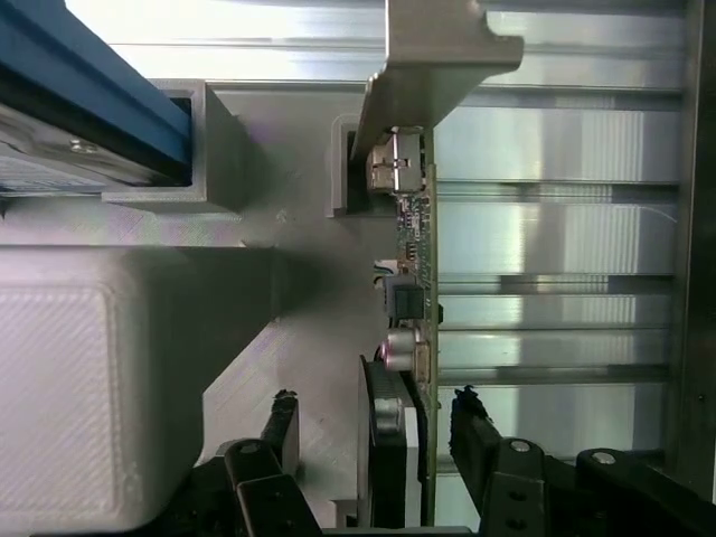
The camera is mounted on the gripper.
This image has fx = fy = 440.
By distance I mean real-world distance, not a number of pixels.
Straight-line distance, the spot at pixel (214, 158) to the spot at pixel (685, 52): 193 mm.
The estimated distance from the spot at pixel (686, 373) to the spot at pixel (506, 373) is 71 mm.
In this image, the depth of the spot at pixel (623, 378) is roughly 193 mm.
How much farther the spot at pixel (506, 373) is than the spot at pixel (214, 158) from the camera: 46 mm.
